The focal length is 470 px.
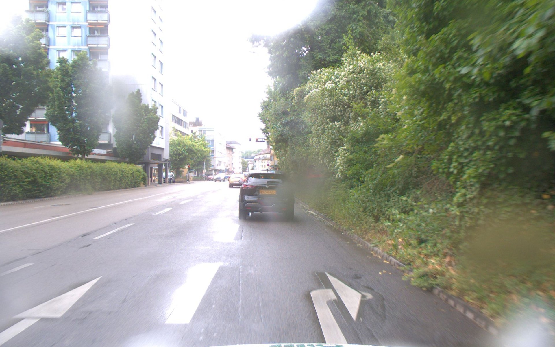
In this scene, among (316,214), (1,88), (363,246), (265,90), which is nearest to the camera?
(363,246)

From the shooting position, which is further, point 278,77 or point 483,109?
point 278,77

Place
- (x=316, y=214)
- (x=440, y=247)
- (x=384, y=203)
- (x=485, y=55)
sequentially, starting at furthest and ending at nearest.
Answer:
(x=316, y=214) → (x=384, y=203) → (x=440, y=247) → (x=485, y=55)

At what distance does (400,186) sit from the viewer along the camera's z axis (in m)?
10.9

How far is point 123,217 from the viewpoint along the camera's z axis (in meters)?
15.6

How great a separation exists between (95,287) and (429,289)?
448cm

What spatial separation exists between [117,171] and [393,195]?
35924 millimetres

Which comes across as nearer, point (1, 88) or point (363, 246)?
point (363, 246)

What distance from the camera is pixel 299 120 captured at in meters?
24.9

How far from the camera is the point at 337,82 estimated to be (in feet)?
52.5

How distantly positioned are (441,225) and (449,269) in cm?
147

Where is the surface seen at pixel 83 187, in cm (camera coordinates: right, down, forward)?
(-1483, 120, 3488)

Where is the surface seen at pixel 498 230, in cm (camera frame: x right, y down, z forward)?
(264, 69, 569)

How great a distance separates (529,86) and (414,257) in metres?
3.30

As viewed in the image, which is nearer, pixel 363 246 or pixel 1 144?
pixel 363 246

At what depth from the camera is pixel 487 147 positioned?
5.72 metres

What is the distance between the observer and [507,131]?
17.1ft

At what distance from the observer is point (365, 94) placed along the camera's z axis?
15449mm

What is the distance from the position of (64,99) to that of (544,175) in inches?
1521

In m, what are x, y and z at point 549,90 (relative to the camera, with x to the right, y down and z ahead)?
(2.72, -0.78, 4.74)

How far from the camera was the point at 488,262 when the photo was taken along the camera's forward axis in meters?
5.71

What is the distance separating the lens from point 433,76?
243 inches

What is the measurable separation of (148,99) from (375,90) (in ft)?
152
